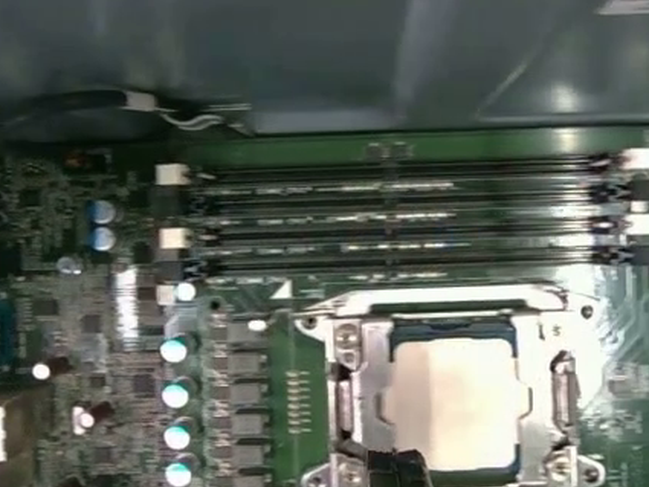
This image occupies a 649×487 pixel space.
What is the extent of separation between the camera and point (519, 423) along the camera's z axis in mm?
196

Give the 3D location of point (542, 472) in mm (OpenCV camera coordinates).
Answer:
(72, 76, 197)

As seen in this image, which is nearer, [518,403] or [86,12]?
[86,12]

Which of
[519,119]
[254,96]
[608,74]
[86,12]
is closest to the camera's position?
[86,12]

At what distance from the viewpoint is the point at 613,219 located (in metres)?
0.19

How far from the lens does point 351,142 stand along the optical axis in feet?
0.67

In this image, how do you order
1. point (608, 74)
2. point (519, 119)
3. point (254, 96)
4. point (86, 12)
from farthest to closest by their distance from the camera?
point (519, 119) → point (254, 96) → point (608, 74) → point (86, 12)

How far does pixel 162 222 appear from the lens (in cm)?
19.4

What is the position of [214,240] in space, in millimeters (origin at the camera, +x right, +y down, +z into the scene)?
(-36, -1, 204)

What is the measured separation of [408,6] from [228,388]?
5.78 inches

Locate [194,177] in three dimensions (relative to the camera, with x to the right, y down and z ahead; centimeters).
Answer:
(-4.2, -2.1, 19.7)

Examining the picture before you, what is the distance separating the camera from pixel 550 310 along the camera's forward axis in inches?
7.83

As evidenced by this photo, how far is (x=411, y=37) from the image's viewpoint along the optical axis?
115mm

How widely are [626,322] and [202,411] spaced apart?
148mm

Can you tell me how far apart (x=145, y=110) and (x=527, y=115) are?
11.6cm

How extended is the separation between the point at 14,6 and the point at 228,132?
0.11 metres

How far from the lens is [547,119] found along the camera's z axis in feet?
0.63

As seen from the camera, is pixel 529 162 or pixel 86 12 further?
pixel 529 162

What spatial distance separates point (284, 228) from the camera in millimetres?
205

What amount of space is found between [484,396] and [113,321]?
0.418 ft

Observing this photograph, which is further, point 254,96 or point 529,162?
point 529,162

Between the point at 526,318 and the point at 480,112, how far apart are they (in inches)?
2.71

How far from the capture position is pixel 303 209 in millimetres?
205
